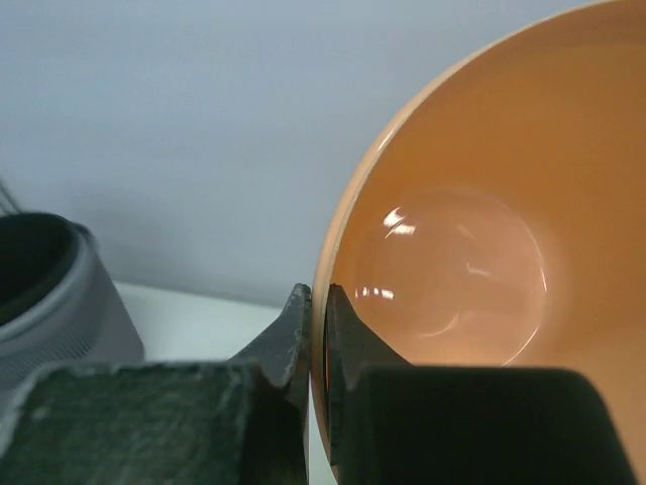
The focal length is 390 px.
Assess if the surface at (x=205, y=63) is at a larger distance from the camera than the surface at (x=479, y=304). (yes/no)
Yes.
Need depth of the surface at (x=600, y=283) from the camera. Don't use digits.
Eight inches.
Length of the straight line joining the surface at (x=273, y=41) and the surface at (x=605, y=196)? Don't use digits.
Nineteen inches.
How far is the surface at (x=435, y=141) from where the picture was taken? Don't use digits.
Seven inches.
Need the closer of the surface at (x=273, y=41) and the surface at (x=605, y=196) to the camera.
The surface at (x=605, y=196).
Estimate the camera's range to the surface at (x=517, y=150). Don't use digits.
Seven inches.
